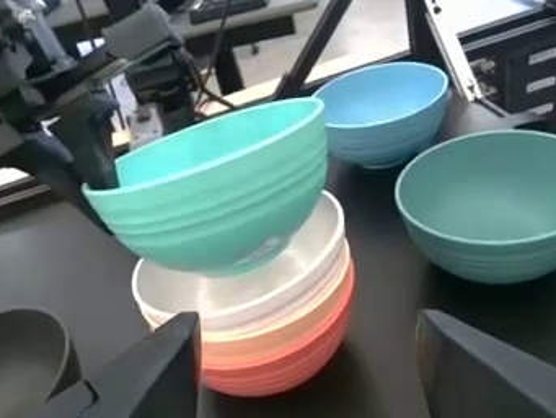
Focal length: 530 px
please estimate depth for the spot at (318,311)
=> Along the camera's viewing axis, the spot at (318,311) is 31.6 cm out.
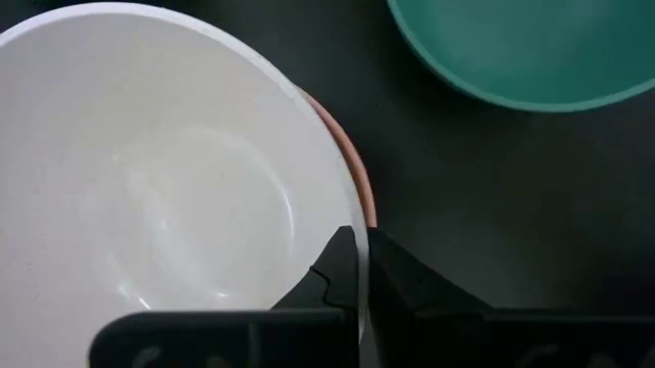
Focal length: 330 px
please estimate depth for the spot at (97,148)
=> Along the camera's viewing axis, the spot at (97,148) is 13.7 cm out.
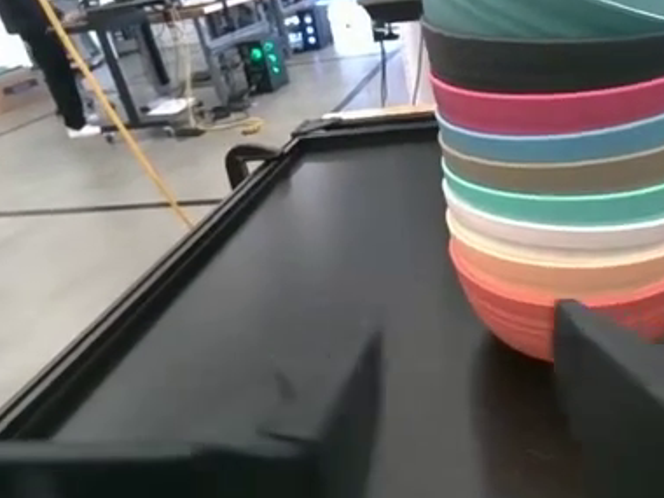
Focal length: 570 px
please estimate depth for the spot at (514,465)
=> Along the camera's viewing axis, the spot at (514,465) is 28.4 cm out.
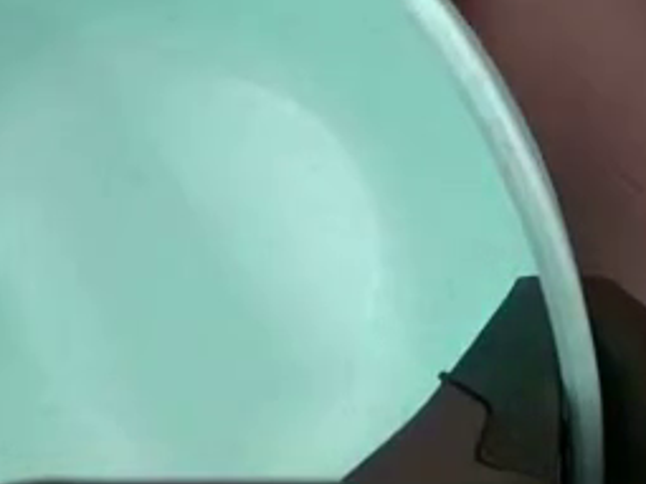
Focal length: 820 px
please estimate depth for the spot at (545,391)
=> Along the camera's viewing axis, the spot at (545,391) is 7.1 cm out.
